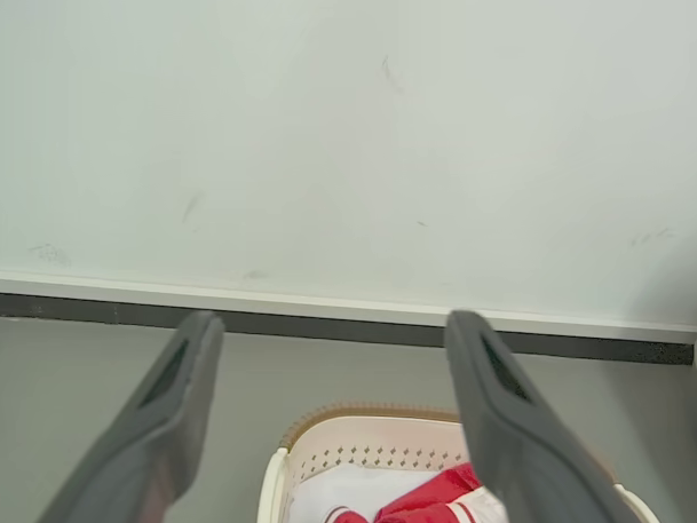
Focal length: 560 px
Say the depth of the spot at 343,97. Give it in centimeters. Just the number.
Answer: 60.1
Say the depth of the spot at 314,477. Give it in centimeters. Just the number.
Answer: 52.0
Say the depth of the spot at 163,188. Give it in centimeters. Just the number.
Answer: 64.8
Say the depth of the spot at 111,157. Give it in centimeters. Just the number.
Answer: 62.3
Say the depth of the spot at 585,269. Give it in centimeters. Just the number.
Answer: 75.0
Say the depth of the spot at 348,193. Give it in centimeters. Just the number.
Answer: 66.7
